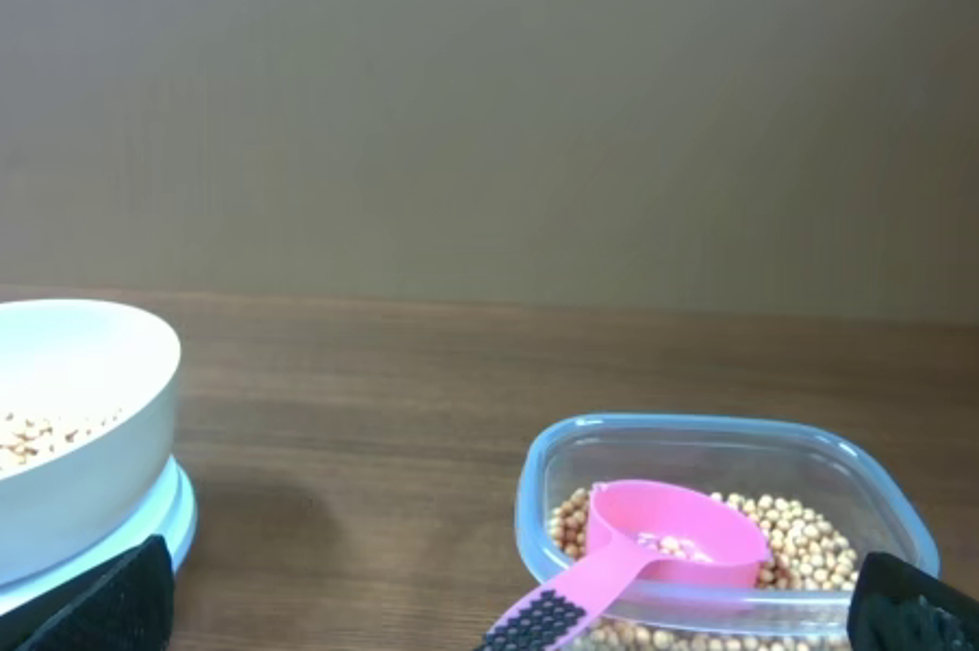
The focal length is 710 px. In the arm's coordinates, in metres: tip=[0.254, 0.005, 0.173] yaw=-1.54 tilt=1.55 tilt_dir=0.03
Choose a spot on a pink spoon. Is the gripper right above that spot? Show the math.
Pink spoon: pixel (643, 513)
Spot straight below the gripper: below the picture
Offset right in the picture ≈ 0.064 m
Offset up in the picture ≈ 0.184 m
Picture right, in the arm's axes = (cos(yaw), sin(yaw)) = (cos(-1.54), sin(-1.54)) = (0.031, -1.000)
Picture up, in the arm's axes = (-sin(yaw), cos(yaw)) = (1.000, 0.031)
Move = offset right · picture right + offset up · picture up = 0.064 · (0.031, -1.000) + 0.184 · (1.000, 0.031) = (0.186, -0.058) m
Goal = tip + move = (0.254, 0.005) + (0.186, -0.058) = (0.440, -0.053) m
Length of the move = √(0.186² + (-0.058)²) = 0.195 m
Lined up (within 0.02 m)? 0.195 ≥ 0.02, so no
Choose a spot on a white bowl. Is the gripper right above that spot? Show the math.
White bowl: pixel (35, 356)
Spot straight below the gripper: below the picture
Offset right in the picture ≈ -0.250 m
Offset up in the picture ≈ 0.255 m
Picture right, in the arm's axes = (cos(yaw), sin(yaw)) = (cos(-1.54), sin(-1.54)) = (0.031, -1.000)
Picture up, in the arm's axes = (-sin(yaw), cos(yaw)) = (1.000, 0.031)
Move = offset right · picture right + offset up · picture up = -0.250 · (0.031, -1.000) + 0.255 · (1.000, 0.031) = (0.247, 0.258) m
Goal = tip + move = (0.254, 0.005) + (0.247, 0.258) = (0.501, 0.263) m
Length of the move = √(0.247² + 0.258²) = 0.357 m
Lined up (within 0.02 m)? 0.357 ≥ 0.02, so no
